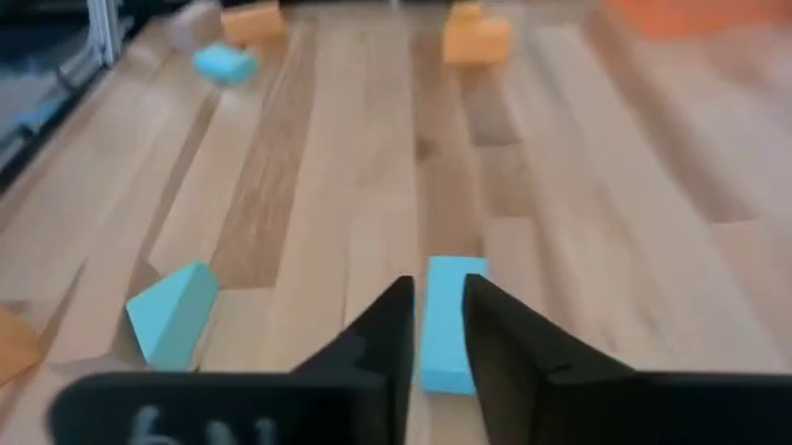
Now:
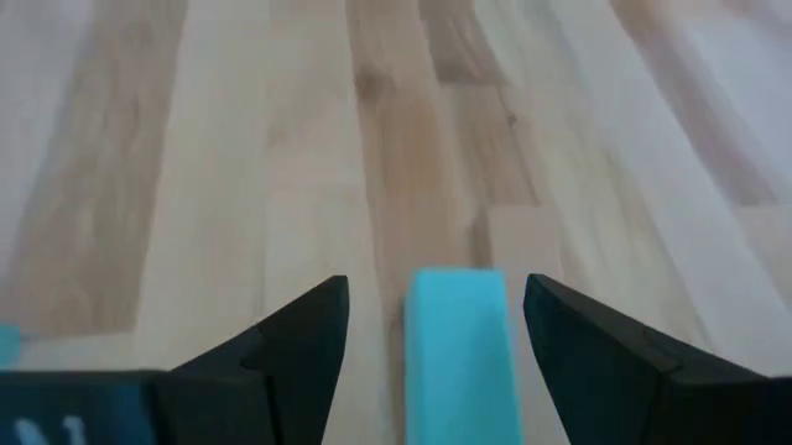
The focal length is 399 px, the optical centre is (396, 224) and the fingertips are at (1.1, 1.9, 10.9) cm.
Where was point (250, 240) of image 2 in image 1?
[343, 237]
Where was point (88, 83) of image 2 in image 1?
[257, 154]
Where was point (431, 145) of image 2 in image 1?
[463, 185]
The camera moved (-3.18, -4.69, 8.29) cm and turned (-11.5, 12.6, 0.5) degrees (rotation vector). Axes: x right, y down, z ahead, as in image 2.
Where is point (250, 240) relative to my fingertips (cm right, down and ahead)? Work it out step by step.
In image 1: (343, 237)
Lens distortion: small
With the camera's turn undone = (343, 237) rotated by (11.5, -12.6, -0.5) degrees = (247, 155)
Disparity in y = 155 - 240 = -85 px
Pixels from centre = 155 - 224 = -69 px
Depth = (focal length * move down - pixels from centre * move ahead) / disparity = (399 * (-4.69) - (-69) * 8.29) / (-85) = (-1871.31 - (-572.01)) / (-85) = -1299.3 / (-85) = 15.3 cm
Right of the camera = (x - centre x) * depth / focal length = (250 - 396) * 15.3 / 399 = -5.6 cm
Down from the camera = (y - centre y) * depth / focal length = (240 - 224) * 15.3 / 399 = 0.6 cm
From the fingertips = (right, down, depth) - fingertips = (-5.6, 0.6, 15.3) - (1.1, 1.9, 10.9) = (-6.7, -1.3, 4.4) cm
Between the fingers? no
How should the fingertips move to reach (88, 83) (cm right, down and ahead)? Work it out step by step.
In image 1: (257, 154)
Lens distortion: small
With the camera's turn undone = (257, 154) rotated by (11.5, -12.6, -0.5) degrees = (134, 55)
Disparity in x = 134 - 88 = 46 px
Pixels from centre = 134 - 396 = -262 px
Depth = (focal length * move right - pixels from centre * move ahead) / disparity = (399 * (-3.18) - (-262) * 8.29) / 46 = (-1268.82 - (-2171.98)) / 46 = 903.16 / 46 = 19.6 cm
Right of the camera ~ -15.3 cm
Down from the camera ~ -7.1 cm
From the fingertips = (right, down, depth) - fingertips = (-15.3, -7.1, 19.6) - (1.1, 1.9, 10.9) = (-16.4, -9.0, 8.7) cm
Between the fingers? no
